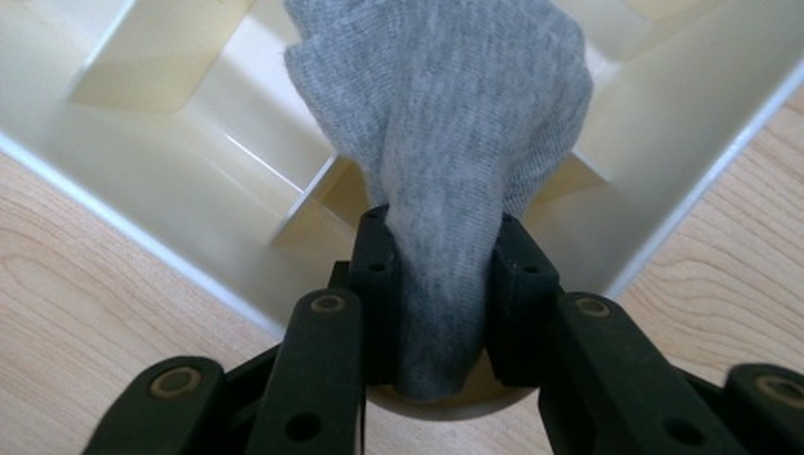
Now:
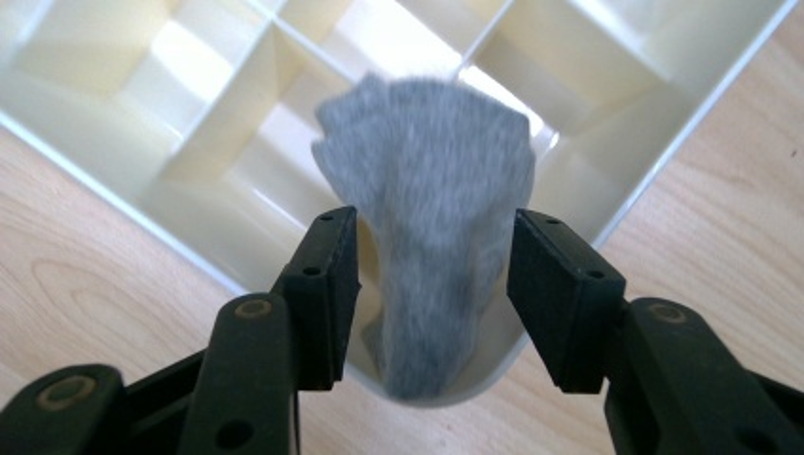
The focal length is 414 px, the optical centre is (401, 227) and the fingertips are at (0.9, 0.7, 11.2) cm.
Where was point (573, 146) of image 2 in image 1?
[626, 74]
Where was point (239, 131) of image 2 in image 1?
[194, 49]
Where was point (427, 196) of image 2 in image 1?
[455, 112]
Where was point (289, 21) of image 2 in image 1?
out of view
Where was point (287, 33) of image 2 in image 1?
out of view
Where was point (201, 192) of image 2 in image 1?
[147, 128]
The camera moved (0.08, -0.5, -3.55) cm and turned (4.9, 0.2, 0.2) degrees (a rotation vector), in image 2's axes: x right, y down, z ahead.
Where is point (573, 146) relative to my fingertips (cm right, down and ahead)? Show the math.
Match in image 1: (626, 74)
Lens distortion: small
With the camera's turn undone = (626, 74) rotated by (-4.9, -0.2, -0.2) degrees = (618, 113)
Disparity in x = 618 - 573 = 45 px
Pixels from centre = 618 - 401 = 217 px
Depth = (focal length × move right - pixels from centre × move ahead) / disparity = (414 × 0.08 - 217 × (-3.55)) / 45 = (33.12 - (-770.35)) / 45 = 803.47 / 45 = 17.9 cm
Right of the camera = (x - centre x) × depth / focal length = (573 - 401) × 17.9 / 414 = 7.4 cm
Down from the camera = (y - centre y) × depth / focal length = (146 - 227) × 17.9 / 414 = -3.5 cm
Offset = (right, down, depth) - fingertips = (7.4, -3.5, 17.9) - (0.9, 0.7, 11.2) = (6.5, -4.2, 6.7) cm
Is that point where the fingertips would close? no
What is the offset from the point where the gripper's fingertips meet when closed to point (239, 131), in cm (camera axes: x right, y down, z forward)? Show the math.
Match in image 1: (194, 49)
Lens distortion: small
With the camera's turn undone = (194, 49) rotated by (-4.9, -0.2, -0.2) degrees = (198, 90)
Disparity in x = 198 - 239 = -41 px
Pixels from centre = 198 - 401 = -203 px
Depth = (focal length × move right - pixels from centre × move ahead) / disparity = (414 × 0.08 - (-203) × (-3.55)) / (-41) = (33.12 - 720.65) / (-41) = -687.53 / (-41) = 16.8 cm
Right of the camera = (x - centre x) × depth / focal length = (239 - 401) × 16.8 / 414 = -6.6 cm
Down from the camera = (y - centre y) × depth / focal length = (131 - 227) × 16.8 / 414 = -3.9 cm
Offset = (right, down, depth) - fingertips = (-6.6, -3.9, 16.8) - (0.9, 0.7, 11.2) = (-7.5, -4.6, 5.6) cm
Is that point where the fingertips would close? no
